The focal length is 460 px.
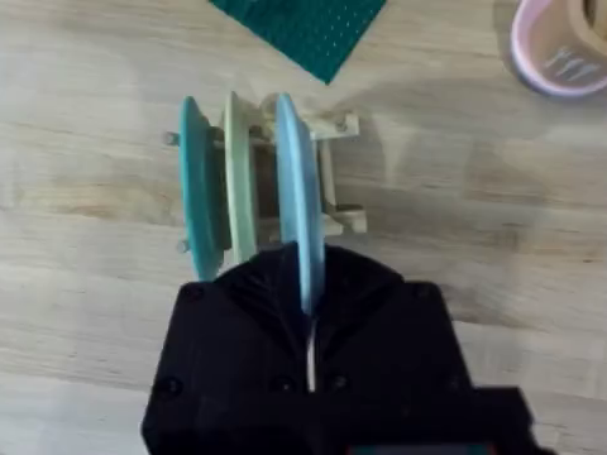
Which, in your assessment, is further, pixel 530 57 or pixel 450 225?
pixel 450 225

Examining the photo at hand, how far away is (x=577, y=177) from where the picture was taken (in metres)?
0.32

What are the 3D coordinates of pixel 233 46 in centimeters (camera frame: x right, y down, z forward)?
(-5.0, -13.0, 32.8)

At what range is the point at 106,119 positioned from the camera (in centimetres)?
34.3

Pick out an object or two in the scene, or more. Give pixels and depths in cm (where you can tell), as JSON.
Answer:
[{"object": "pale sky-blue plate", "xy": [299, 190]}, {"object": "darker teal plate", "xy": [199, 190], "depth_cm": 22.7}, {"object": "dish rack", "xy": [328, 172], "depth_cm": 33.1}, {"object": "pink cup", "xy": [584, 37], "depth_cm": 24.3}]

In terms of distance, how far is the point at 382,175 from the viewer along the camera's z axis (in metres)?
0.33

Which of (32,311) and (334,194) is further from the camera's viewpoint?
(32,311)

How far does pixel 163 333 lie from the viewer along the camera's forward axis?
1.185ft

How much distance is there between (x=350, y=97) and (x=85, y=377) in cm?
30.1

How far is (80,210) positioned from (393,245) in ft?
0.78

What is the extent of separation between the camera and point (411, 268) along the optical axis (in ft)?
1.11

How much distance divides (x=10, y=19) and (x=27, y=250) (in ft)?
0.57

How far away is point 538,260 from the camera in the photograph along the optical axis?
33.0 cm

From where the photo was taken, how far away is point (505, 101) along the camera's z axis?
12.53 inches

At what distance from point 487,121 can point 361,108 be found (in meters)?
0.09

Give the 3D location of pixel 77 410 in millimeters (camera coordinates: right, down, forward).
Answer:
(-183, 148, 377)

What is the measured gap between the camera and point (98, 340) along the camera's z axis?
0.37 metres

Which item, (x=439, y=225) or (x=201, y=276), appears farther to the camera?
(x=439, y=225)
